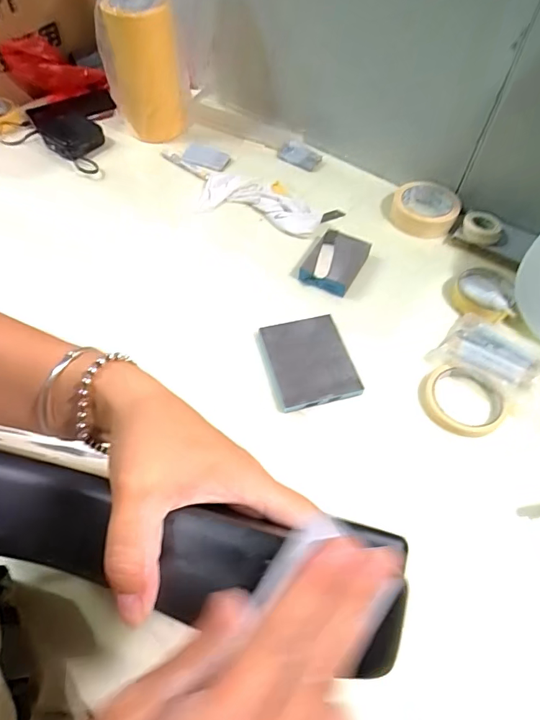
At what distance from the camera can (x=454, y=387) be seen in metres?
0.529

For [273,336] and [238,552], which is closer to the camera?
[238,552]

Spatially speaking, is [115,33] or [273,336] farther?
[115,33]

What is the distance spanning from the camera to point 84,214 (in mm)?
748

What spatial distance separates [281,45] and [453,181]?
0.441 metres

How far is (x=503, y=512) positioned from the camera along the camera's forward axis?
46.4 centimetres

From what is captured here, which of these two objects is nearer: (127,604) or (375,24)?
(127,604)

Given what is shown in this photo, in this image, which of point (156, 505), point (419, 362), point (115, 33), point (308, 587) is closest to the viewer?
point (308, 587)

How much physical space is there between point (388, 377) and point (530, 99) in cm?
42.9

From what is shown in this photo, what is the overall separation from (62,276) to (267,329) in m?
0.417

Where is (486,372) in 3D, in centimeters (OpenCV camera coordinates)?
(25.9, 1.5, 53.6)

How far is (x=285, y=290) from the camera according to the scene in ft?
2.079

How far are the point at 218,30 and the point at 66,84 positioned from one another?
0.315 m

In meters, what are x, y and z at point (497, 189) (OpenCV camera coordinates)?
(0.351, -0.264, 0.691)

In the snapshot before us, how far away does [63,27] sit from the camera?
923mm

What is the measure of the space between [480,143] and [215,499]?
0.674 metres

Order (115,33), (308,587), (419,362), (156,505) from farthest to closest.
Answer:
(115,33) > (419,362) > (156,505) > (308,587)

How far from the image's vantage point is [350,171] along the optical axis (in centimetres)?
76.1

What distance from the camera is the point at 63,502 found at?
202 mm

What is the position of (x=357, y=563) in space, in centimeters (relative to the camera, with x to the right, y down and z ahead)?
(3.2, 7.5, 16.5)

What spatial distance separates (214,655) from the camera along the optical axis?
0.151 m

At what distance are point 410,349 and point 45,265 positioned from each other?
0.615 m

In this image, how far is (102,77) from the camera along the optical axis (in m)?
0.855
